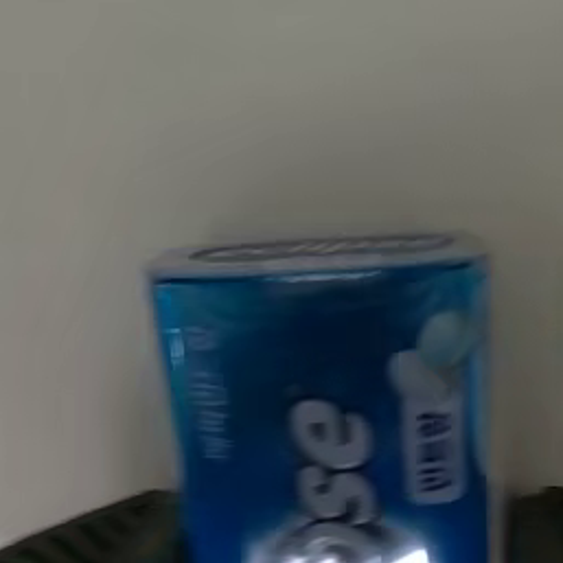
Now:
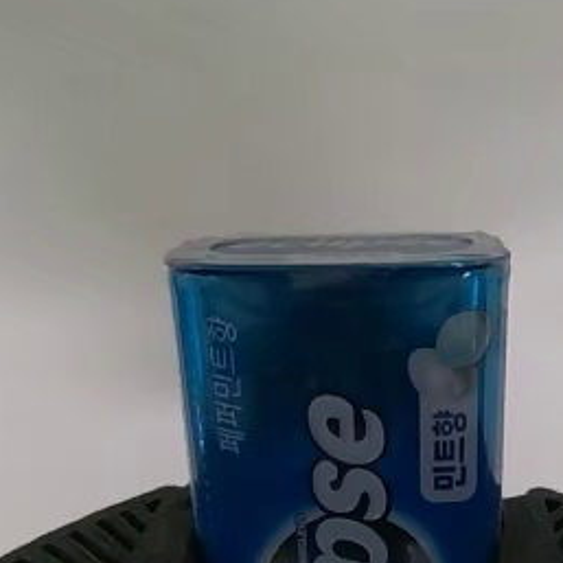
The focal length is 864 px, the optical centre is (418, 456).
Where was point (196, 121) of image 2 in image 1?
out of view
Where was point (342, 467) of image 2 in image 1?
moved
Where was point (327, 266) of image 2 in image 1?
moved
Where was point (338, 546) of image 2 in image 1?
moved
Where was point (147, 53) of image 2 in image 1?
out of view
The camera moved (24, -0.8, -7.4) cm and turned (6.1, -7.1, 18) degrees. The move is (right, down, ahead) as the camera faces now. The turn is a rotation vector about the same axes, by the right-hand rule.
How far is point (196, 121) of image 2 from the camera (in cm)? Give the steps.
Match in image 1: out of view, so can't triangulate
Depth ~ 18.4 cm
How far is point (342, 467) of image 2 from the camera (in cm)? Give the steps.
Match in image 1: it moved, so can't triangulate
Depth ~ 10.0 cm
